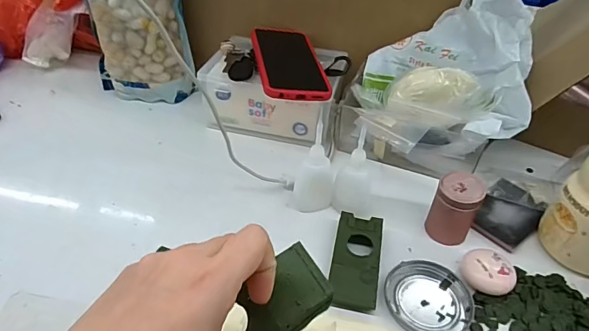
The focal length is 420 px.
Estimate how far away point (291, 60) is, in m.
0.539
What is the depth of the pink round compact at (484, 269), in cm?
40.8
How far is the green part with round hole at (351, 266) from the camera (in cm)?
41.6
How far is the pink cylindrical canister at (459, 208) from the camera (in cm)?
44.4
